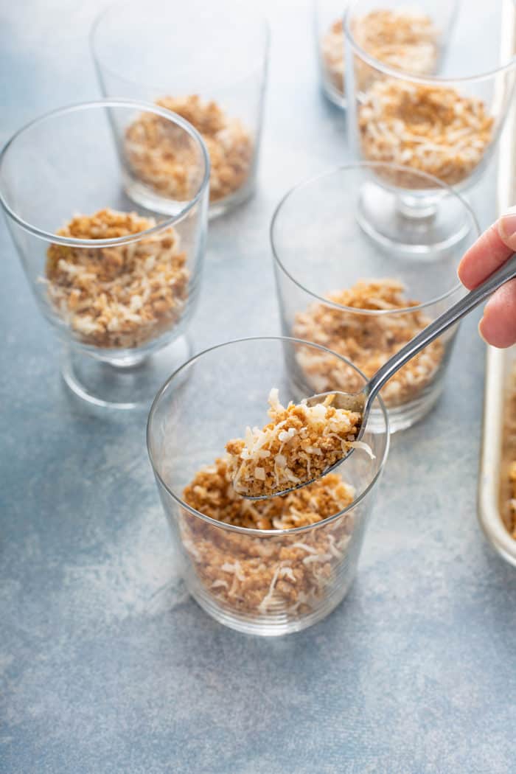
### Please report the distance between the lens and the glass rim @ (248, 528).
47.9 cm.

### Any idea how far the glass base @ (271, 619) is from the glass tumbler @ (233, 548)?
4.1 cm.

### How far into the scene is the glass tumbler @ (233, 548), counting from the camera?
49.6 cm.

### closer to camera: point (239, 145) or point (87, 498)?
Point (87, 498).

### Is it the case that point (462, 116) lies farther from the camera than the glass base @ (271, 619)? Reply YES or NO.
YES.

### Give an estimate of the distance between point (239, 145) and the glass rim @ (248, 528).
27.6 cm.

### How much is the distance from point (462, 116) to point (156, 542)?
25.4 cm.

